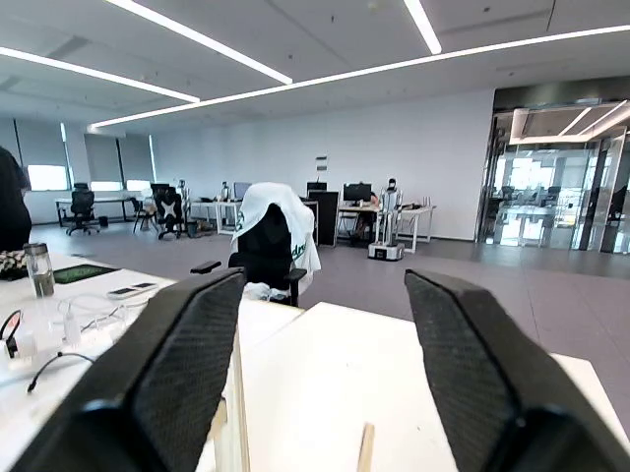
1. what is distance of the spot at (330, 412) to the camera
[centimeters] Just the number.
48.8
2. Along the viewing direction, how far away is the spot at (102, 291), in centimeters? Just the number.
92.9
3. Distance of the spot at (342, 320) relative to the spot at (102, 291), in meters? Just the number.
0.747
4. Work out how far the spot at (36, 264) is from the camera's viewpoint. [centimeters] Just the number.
88.2
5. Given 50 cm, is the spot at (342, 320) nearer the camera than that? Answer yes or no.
No
